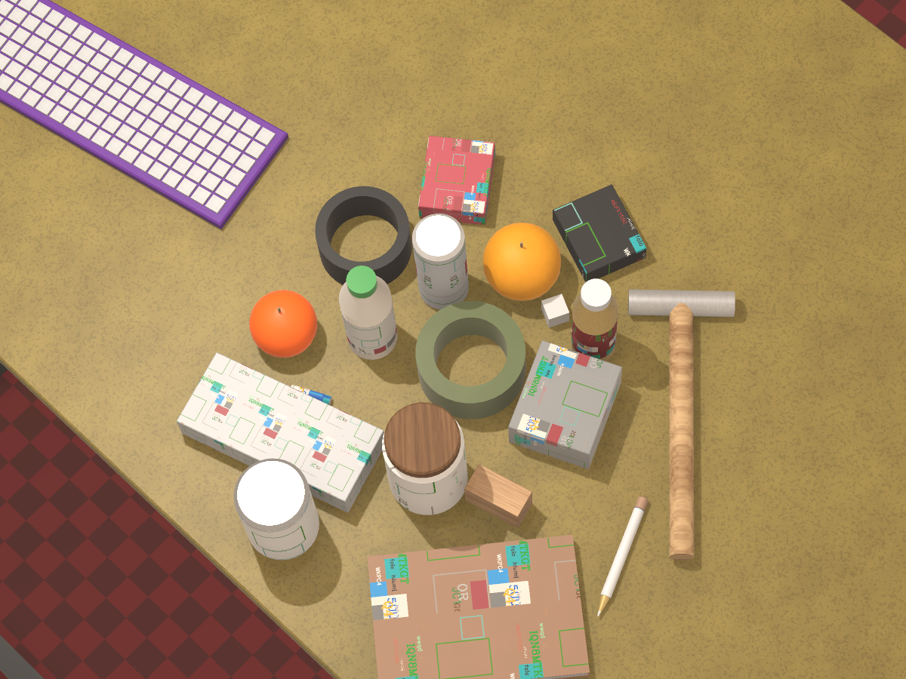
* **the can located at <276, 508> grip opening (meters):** 0.07
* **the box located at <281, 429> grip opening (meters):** 0.08
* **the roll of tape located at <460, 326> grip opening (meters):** 0.11
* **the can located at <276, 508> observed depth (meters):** 2.14
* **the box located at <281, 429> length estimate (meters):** 0.20
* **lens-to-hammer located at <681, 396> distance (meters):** 2.26
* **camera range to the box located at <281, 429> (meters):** 2.25
